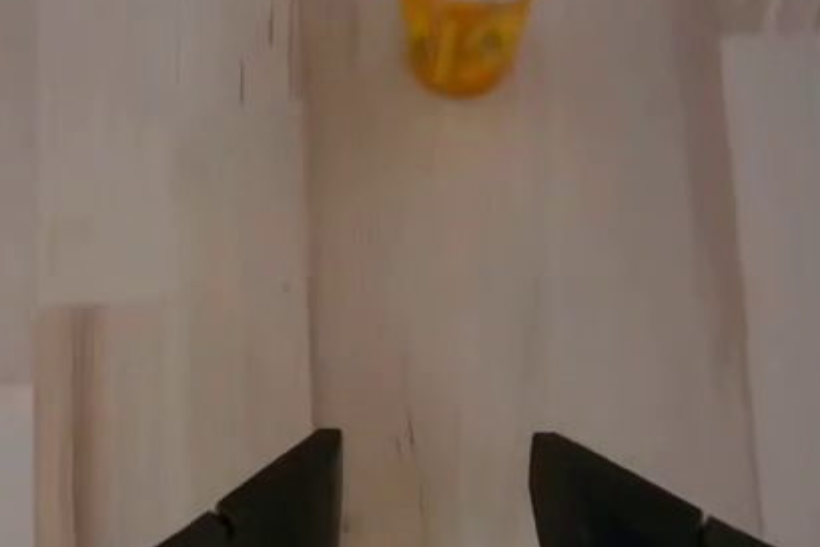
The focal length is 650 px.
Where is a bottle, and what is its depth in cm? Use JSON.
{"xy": [466, 21], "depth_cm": 17.6}
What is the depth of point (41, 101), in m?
0.220
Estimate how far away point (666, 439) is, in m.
0.203
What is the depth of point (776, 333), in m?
0.205
